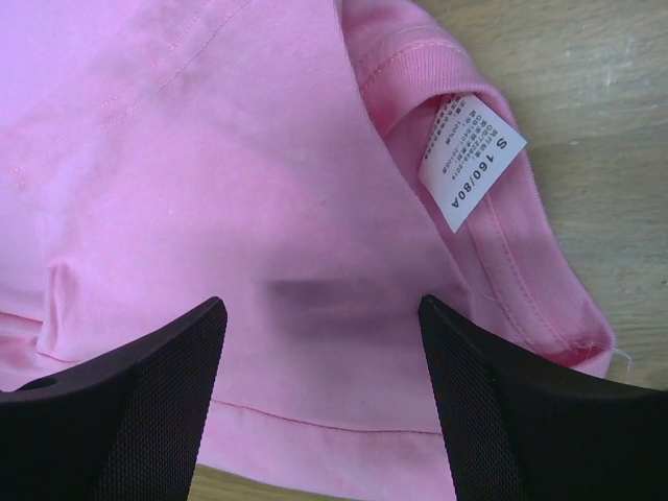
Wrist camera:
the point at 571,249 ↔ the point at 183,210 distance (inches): 5.7
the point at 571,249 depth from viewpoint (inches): 5.2
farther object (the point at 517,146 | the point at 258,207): point at 258,207
